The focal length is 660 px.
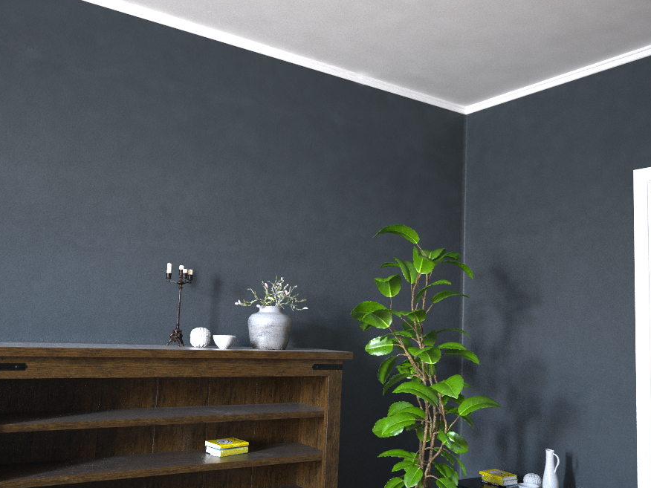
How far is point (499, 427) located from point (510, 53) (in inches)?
96.0

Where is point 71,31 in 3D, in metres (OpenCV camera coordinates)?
(-1.31, -1.10, 3.41)

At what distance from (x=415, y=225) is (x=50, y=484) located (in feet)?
9.22

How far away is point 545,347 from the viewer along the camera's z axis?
13.8 feet

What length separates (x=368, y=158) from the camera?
4.45m

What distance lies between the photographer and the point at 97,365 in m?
2.95

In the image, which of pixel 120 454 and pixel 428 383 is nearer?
pixel 120 454

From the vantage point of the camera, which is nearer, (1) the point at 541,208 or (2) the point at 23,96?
(2) the point at 23,96

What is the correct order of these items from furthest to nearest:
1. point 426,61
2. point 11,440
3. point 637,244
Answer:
point 426,61 → point 637,244 → point 11,440

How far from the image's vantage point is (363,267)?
4353mm

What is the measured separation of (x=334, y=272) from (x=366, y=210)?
0.50 meters

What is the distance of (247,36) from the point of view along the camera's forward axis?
3.92m

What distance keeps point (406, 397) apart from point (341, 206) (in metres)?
1.37

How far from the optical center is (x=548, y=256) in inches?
167

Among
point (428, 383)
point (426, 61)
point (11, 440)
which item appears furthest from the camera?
point (428, 383)

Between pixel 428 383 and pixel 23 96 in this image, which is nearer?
pixel 23 96

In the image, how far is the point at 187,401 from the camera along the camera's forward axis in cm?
356

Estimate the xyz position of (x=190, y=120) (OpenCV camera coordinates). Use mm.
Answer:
(-767, -701, 3746)

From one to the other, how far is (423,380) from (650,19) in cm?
227

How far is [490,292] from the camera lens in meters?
4.63

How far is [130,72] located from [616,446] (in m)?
3.42

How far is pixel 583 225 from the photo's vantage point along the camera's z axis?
406 centimetres

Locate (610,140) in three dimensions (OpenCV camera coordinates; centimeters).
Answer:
(172, -63, 397)
